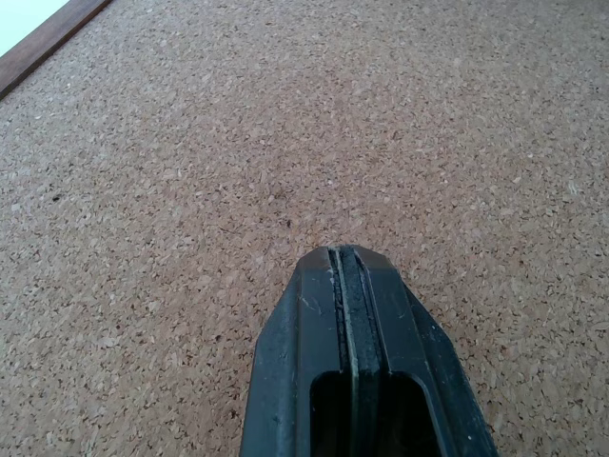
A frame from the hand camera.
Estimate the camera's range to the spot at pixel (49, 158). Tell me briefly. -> Looks like 13.6 cm.
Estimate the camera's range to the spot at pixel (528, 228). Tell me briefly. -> Looks like 11.2 cm.
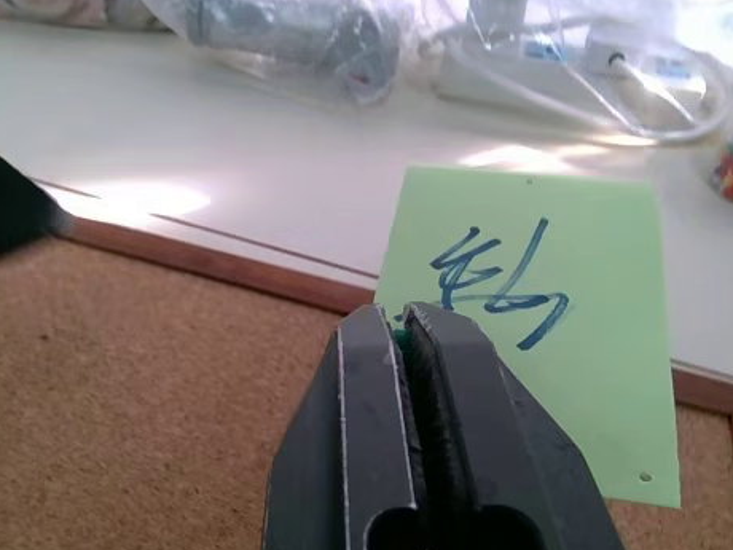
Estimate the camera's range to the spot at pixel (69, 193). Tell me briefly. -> Looks like 32.9 cm.
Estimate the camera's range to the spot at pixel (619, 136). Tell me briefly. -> Looks like 42.7 cm.
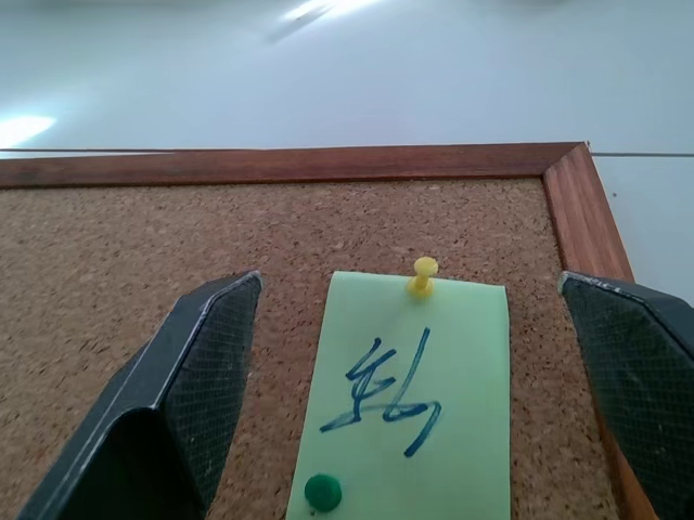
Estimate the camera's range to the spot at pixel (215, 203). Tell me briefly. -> Looks like 16.4 cm.
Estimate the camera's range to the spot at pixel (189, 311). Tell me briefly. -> Looks like 7.3 cm.
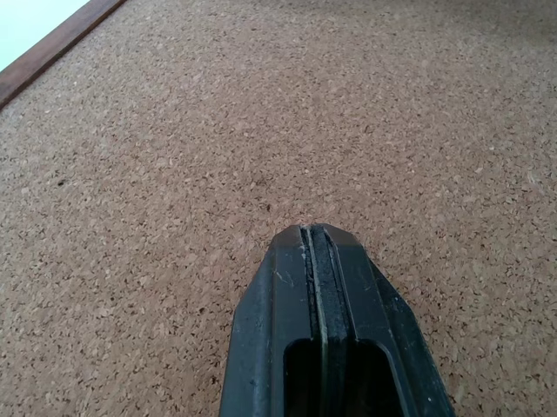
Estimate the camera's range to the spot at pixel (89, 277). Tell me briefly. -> Looks like 10.8 cm.
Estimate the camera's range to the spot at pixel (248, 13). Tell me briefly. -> Looks like 18.2 cm.
